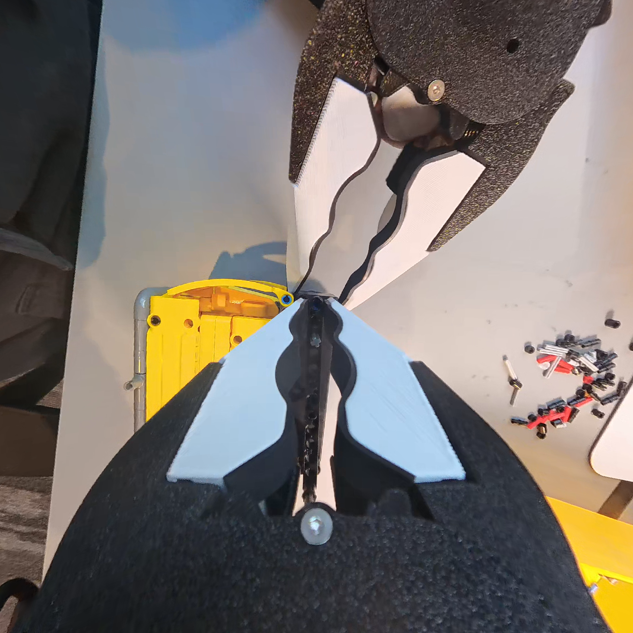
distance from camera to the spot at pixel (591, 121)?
Estimated at 237 mm.
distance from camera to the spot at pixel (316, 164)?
Estimated at 132 mm.
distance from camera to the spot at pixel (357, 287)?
Estimated at 162 mm.
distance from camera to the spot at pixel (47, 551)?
Estimated at 306 mm.
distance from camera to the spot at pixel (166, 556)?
Estimated at 46 mm.
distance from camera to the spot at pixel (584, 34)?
Estimated at 99 mm.
